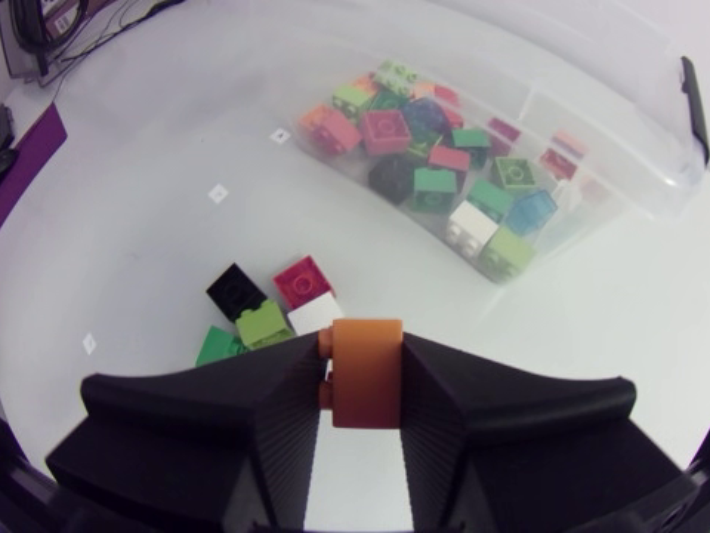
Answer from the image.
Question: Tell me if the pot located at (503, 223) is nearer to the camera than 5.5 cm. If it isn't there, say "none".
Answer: none

Question: camera to the orange brick located at (366, 375) distance pls
Reply in plain English. If it isn't there, say "none".
Answer: The camera sees the orange brick located at (366, 375) at a depth of 8.6 cm.

